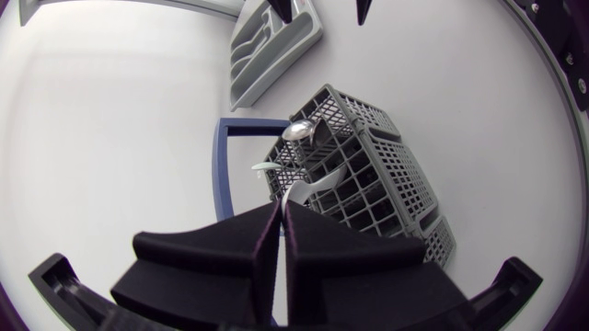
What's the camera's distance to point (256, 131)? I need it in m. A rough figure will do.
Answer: 0.21 m
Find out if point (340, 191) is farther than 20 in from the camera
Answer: no
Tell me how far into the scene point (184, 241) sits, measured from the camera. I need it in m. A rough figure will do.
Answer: 0.04 m
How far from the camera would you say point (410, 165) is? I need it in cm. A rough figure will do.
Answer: 20 cm
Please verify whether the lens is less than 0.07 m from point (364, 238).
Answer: yes
